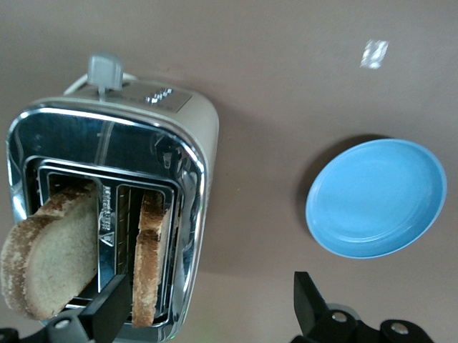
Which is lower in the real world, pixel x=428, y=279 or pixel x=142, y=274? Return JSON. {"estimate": "pixel x=428, y=279"}
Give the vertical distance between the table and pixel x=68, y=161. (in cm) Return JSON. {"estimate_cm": 18.3}
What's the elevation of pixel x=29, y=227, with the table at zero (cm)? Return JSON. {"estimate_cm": 21.2}
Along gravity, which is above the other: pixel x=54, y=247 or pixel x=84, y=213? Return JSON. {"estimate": "pixel x=54, y=247"}
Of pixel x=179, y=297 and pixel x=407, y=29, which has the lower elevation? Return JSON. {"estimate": "pixel x=407, y=29"}
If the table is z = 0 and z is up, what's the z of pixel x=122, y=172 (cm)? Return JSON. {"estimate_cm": 18.4}
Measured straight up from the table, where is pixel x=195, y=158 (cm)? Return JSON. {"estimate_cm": 18.1}
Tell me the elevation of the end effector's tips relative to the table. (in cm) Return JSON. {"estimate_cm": 24.5}
